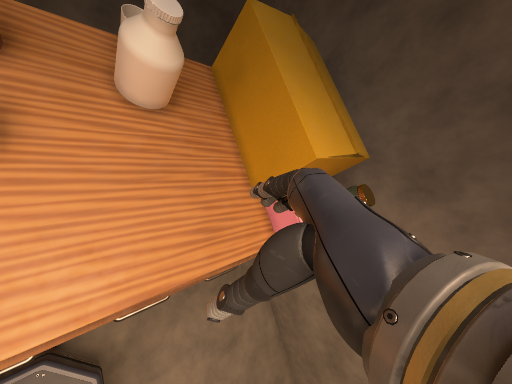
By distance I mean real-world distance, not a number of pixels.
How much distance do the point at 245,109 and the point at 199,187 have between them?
0.327 meters

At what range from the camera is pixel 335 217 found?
0.289 ft

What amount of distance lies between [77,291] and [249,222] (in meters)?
0.441

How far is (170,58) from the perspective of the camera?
0.491 meters

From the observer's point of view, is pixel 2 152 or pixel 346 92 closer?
pixel 2 152

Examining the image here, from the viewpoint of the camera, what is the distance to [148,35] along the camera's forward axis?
0.448m

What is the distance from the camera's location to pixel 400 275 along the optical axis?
6.2 cm

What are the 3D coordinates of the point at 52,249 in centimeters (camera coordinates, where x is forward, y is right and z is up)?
(37.7, -38.4, -10.8)

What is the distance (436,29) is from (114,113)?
3.768ft

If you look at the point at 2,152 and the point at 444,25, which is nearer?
the point at 2,152

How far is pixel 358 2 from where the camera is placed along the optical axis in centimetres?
92.7

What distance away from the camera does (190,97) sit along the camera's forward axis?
0.719 metres

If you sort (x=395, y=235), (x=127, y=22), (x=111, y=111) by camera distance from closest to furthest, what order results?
(x=395, y=235)
(x=127, y=22)
(x=111, y=111)

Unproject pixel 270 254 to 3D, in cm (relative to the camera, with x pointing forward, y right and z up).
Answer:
(10.3, 0.7, -3.2)

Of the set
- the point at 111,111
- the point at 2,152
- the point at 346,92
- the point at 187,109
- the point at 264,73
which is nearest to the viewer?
the point at 2,152

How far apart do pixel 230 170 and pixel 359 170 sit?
2.241 ft

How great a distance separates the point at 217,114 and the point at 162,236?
498mm

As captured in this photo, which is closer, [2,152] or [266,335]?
[2,152]

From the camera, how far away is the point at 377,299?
6.2 centimetres

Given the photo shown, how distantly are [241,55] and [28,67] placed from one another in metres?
0.561

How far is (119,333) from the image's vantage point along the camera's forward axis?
105.3cm

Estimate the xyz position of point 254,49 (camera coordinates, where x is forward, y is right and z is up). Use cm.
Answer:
(64.7, -0.5, 46.1)

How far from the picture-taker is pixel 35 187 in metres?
0.394
